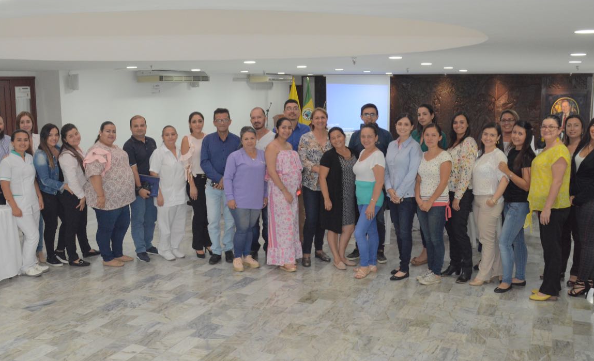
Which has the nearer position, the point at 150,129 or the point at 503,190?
the point at 503,190

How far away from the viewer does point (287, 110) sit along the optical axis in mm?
6023

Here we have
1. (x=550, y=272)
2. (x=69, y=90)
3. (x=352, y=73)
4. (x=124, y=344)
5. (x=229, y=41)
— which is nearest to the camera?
(x=124, y=344)

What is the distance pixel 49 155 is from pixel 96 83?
5116 millimetres

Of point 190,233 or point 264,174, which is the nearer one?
point 264,174

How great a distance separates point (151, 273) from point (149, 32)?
3.10 metres

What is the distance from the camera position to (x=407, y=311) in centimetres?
467

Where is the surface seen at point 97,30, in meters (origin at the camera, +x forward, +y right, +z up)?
(7.04, -2.41, 1.81)

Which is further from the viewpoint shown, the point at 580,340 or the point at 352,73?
the point at 352,73

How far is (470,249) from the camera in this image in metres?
5.36

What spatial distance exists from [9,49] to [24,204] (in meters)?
2.45

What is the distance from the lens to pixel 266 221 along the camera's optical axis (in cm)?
614

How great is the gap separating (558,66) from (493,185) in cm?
657

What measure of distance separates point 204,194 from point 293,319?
2063mm

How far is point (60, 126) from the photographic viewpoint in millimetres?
9724

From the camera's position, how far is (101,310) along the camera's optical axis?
15.4 ft

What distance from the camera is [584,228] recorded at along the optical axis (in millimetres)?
4793

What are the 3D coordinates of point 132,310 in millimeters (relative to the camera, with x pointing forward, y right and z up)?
(4708, -1338, -1057)

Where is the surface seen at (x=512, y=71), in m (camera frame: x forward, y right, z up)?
(12.92, 4.76, 2.41)

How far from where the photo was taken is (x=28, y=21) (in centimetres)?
622

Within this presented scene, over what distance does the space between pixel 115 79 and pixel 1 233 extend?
5.94 metres

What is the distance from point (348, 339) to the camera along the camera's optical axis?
4139 millimetres

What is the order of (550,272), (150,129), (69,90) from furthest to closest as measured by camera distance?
(150,129) → (69,90) → (550,272)
